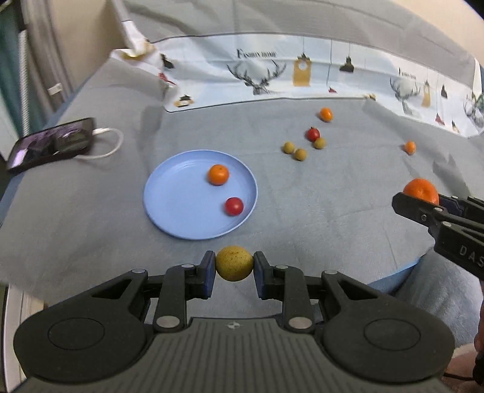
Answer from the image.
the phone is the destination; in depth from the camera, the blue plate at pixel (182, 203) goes closer
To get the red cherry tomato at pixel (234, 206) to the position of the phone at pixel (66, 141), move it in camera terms 23.8 cm to the left, 9.3 cm up and 12.2 cm back.
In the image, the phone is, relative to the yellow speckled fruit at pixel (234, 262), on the left.
